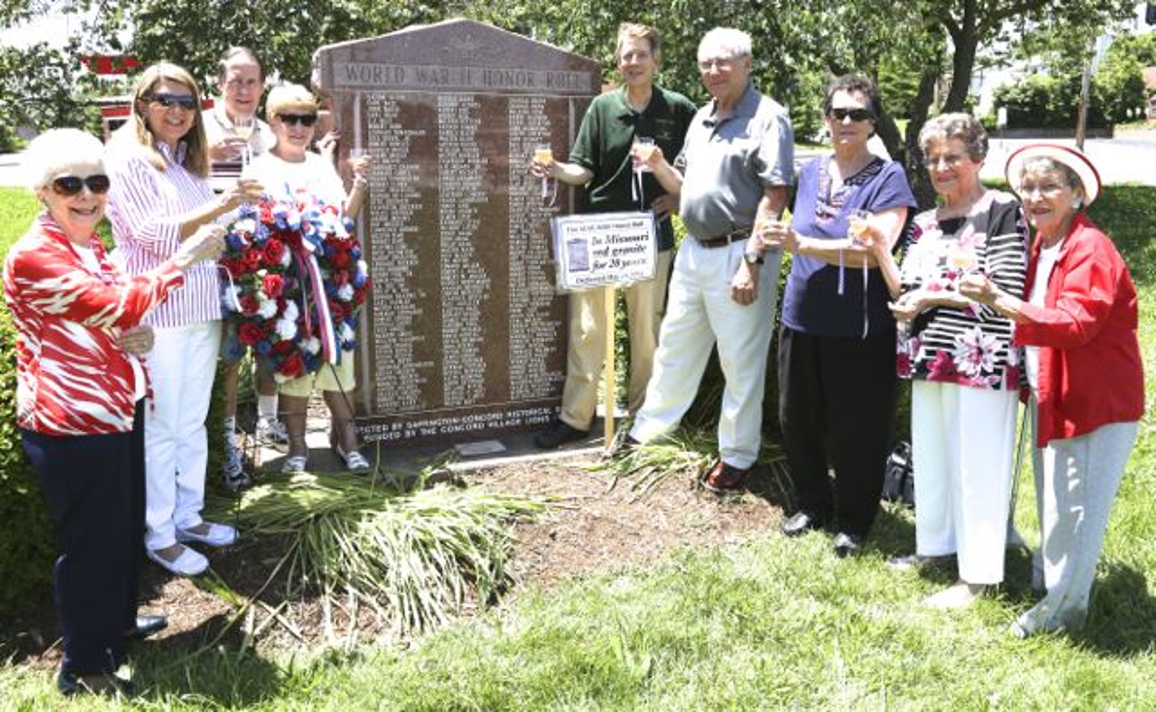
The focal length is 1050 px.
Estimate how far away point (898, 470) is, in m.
5.38
